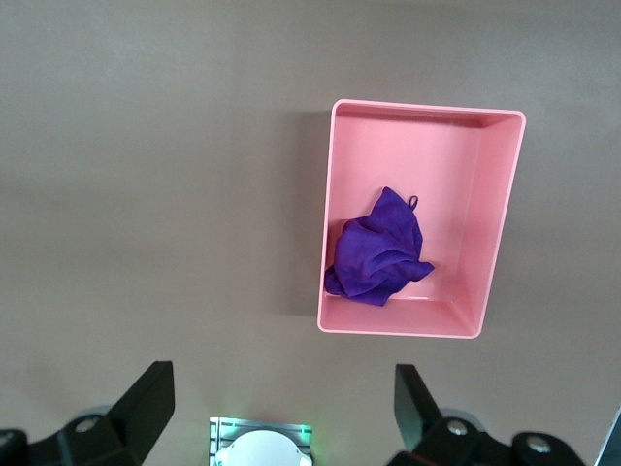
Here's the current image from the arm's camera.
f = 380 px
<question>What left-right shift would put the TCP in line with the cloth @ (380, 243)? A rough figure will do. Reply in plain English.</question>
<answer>Measured left/right from the fingertips, the cloth @ (380, 243) sits 11 cm to the right.</answer>
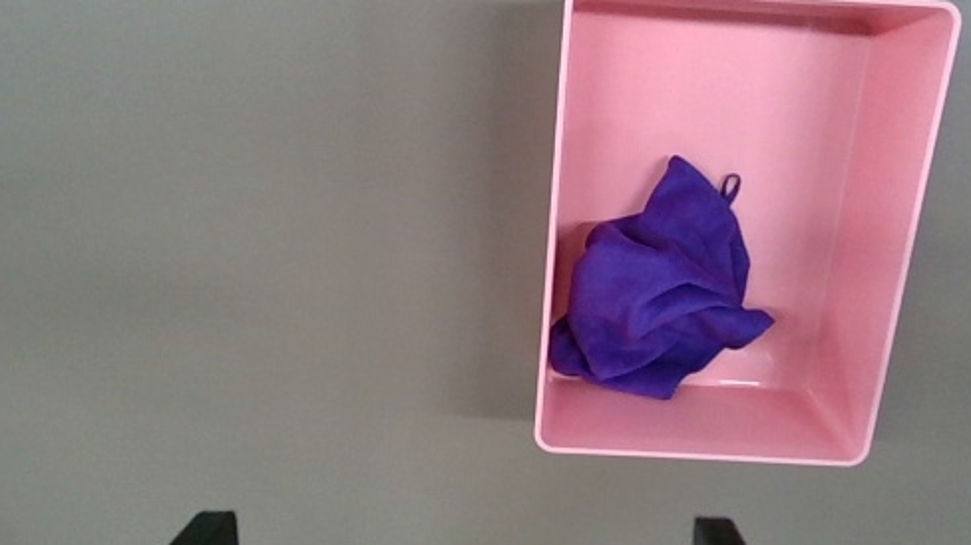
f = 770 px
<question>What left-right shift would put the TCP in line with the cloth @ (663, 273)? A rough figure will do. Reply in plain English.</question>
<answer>Measured left/right from the fingertips, the cloth @ (663, 273) sits 11 cm to the right.</answer>
